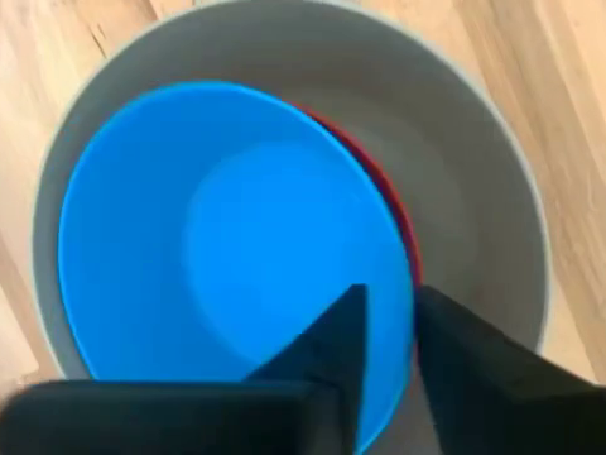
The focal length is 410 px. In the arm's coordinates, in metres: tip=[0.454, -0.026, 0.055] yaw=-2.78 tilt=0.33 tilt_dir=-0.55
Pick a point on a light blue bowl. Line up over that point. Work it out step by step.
Light blue bowl: at (225, 240)
Spot straight below the gripper: (415, 260)
Gap right in the image ≈ -0.071 m
Gap up in the image ≈ 0.009 m
Image right, in the arm's axes = (cos(yaw), sin(yaw)) = (cos(-2.78), sin(-2.78)) = (-0.935, -0.354)
Image up, in the arm's axes = (-sin(yaw), cos(yaw)) = (0.354, -0.935)
Move = gap right * image right + gap up * image up = -0.071 * (-0.935, -0.354) + 0.009 * (0.354, -0.935) = (0.070, 0.017) m
Target = tip + move = (0.454, -0.026) + (0.070, 0.017) = (0.524, -0.009) m
Distance to move = sqrt(0.070^2 + 0.017^2) = 0.072 m
Lined up already (within 0.02 m)? 0.072 >= 0.02, so no
